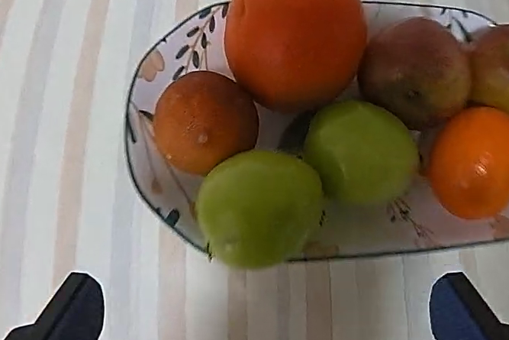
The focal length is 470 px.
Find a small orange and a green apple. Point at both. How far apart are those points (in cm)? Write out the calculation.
Small orange: pixel (479, 154), depth ≈ 22.4 cm
Green apple: pixel (360, 150), depth ≈ 22.4 cm
Offset across the image ≈ 6.4 cm
Depth offset = 22.4 - 22.4 = 0.0 cm
Total distance = √(offset across the image² + depth offset²) = √(6.4² + 0.0²) = 6.4 cm
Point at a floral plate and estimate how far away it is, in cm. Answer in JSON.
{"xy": [411, 223], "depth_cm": 25.7}
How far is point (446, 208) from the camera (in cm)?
26.5
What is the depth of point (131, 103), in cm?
25.5
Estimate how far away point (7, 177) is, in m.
0.266
